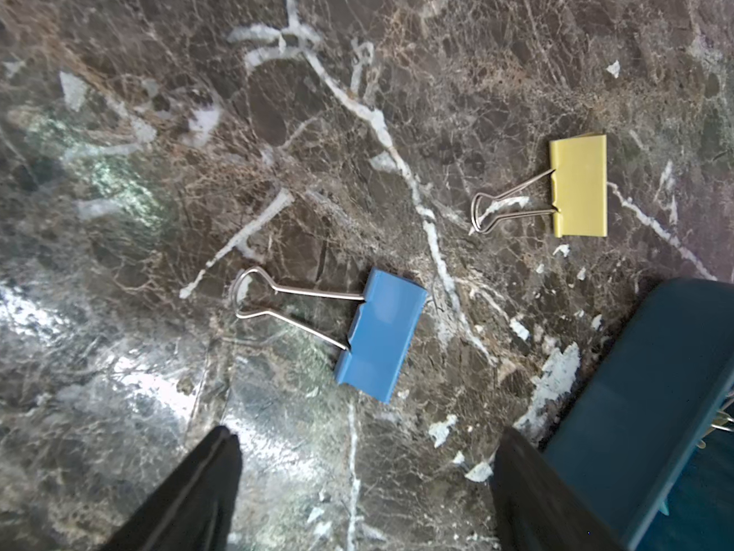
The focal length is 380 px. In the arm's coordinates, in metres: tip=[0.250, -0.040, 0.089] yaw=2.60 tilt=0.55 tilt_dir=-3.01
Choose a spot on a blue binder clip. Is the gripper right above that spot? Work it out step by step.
Blue binder clip: at (393, 299)
Going straight down, the gripper lands at: (287, 334)
Error right in the picture ≈ 0.044 m
Error up in the picture ≈ 0.012 m
Picture right, in the arm's axes = (cos(yaw), sin(yaw)) = (cos(2.60), sin(2.60)) = (-0.857, 0.516)
Picture up, in the arm's axes = (-sin(yaw), cos(yaw)) = (-0.516, -0.857)
Move = error right × picture right + error up × picture up = 0.044 × (-0.857, 0.516) + 0.012 × (-0.516, -0.857) = (-0.044, 0.012) m
New position = tip + move = (0.250, -0.040) + (-0.044, 0.012) = (0.206, -0.028) m
Length of the move = √((-0.044)² + 0.012²) = 0.046 m
Lined up (within 0.02 m)? 0.046 ≥ 0.02, so no
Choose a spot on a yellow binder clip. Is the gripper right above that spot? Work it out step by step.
Yellow binder clip: at (576, 154)
Going straight down, the gripper lands at: (287, 334)
Error right in the picture ≈ 0.150 m
Error up in the picture ≈ 0.073 m
Picture right, in the arm's axes = (cos(yaw), sin(yaw)) = (cos(2.60), sin(2.60)) = (-0.857, 0.516)
Picture up, in the arm's axes = (-sin(yaw), cos(yaw)) = (-0.516, -0.857)
Move = error right × picture right + error up × picture up = 0.150 × (-0.857, 0.516) + 0.073 × (-0.516, -0.857) = (-0.166, 0.015) m
New position = tip + move = (0.250, -0.040) + (-0.166, 0.015) = (0.084, -0.025) m
Length of the move = √((-0.166)² + 0.015²) = 0.167 m
Lined up (within 0.02 m)? 0.167 ≥ 0.02, so no
